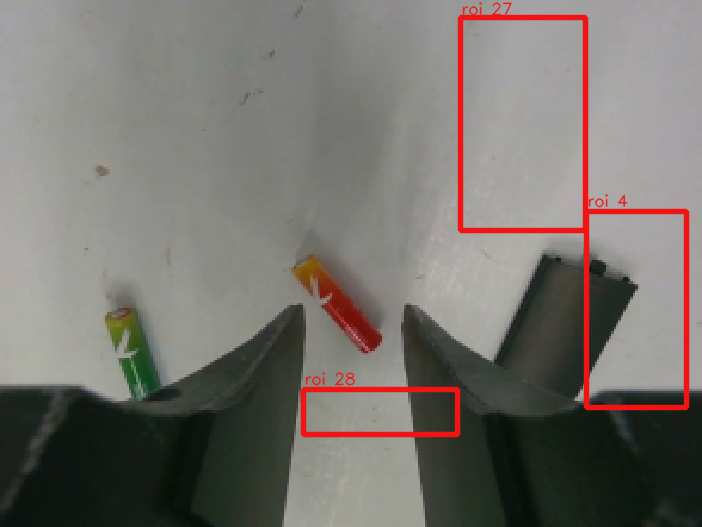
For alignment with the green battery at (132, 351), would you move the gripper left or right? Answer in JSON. {"estimate": "left"}
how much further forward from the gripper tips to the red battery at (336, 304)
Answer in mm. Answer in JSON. {"estimate_mm": 6}
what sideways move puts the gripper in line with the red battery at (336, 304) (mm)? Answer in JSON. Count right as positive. {"right_mm": -6}
